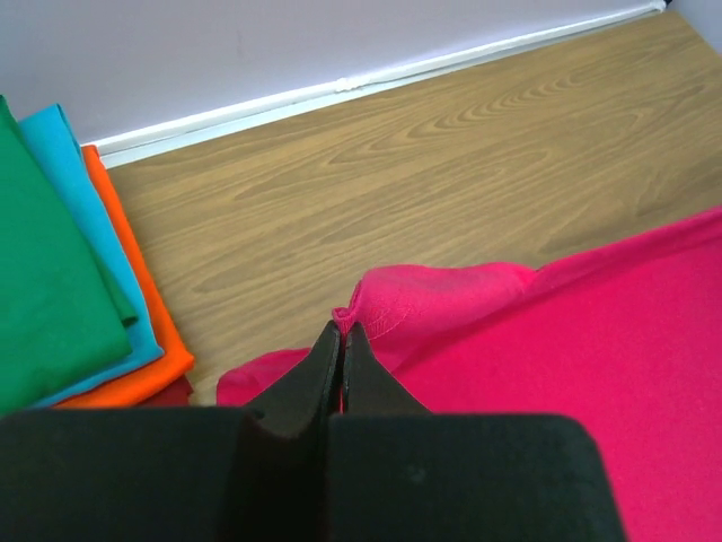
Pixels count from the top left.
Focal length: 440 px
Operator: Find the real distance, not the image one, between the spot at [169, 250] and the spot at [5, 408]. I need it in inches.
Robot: Looks like 6.6 in.
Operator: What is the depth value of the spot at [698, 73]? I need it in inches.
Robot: 22.9 in.
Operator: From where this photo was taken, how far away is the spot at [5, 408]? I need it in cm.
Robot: About 23.4 cm.
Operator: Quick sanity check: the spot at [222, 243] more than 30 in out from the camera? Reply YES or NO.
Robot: NO
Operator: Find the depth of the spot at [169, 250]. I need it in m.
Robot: I'd say 0.370 m.
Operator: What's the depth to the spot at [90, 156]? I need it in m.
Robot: The spot at [90, 156] sits about 0.330 m away.
